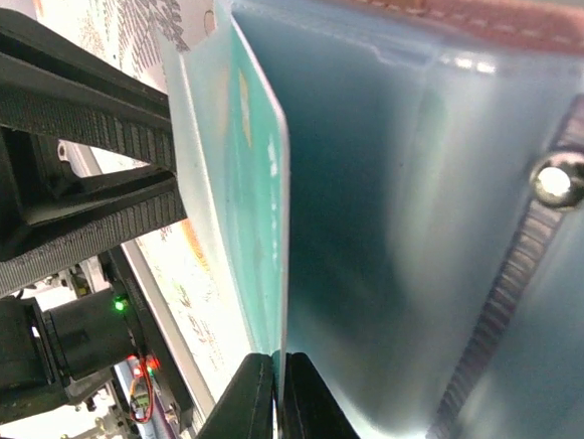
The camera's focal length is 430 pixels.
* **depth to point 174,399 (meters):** 0.31
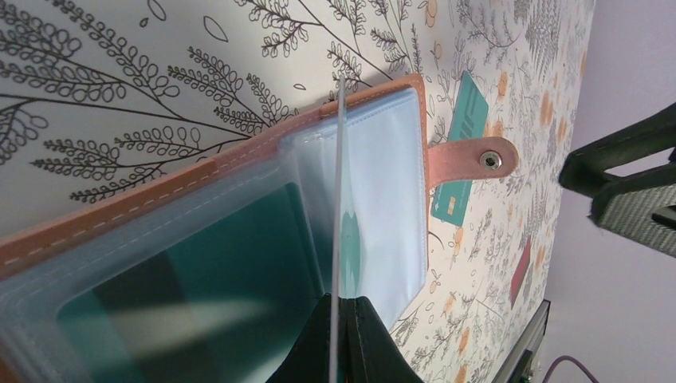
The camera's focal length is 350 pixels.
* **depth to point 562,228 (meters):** 0.70
